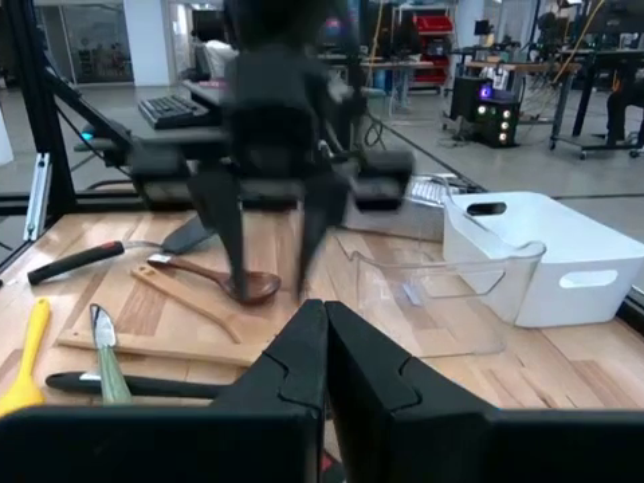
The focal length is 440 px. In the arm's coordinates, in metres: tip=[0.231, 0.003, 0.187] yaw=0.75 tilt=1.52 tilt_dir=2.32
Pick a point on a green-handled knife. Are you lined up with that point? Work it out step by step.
Green-handled knife: pixel (114, 388)
Going straight down, the gripper lands: below the image
Error right in the image ~ -0.142 m
Error up in the image ~ 0.167 m
Image right, in the arm's axes = (cos(yaw), sin(yaw)) = (cos(0.75), sin(0.75)) = (0.732, 0.682)
Image up, in the arm's axes = (-sin(yaw), cos(yaw)) = (-0.682, 0.732)
Move = error right * image right + error up * image up = -0.142 * (0.732, 0.682) + 0.167 * (-0.682, 0.732) = (-0.218, 0.025) m
Target = tip + move = (0.231, 0.003) + (-0.218, 0.025) = (0.013, 0.028) m
Distance to move = sqrt((-0.218)**2 + 0.025**2) = 0.219 m
Lined up (within 0.02 m)? 0.219 >= 0.02, so no
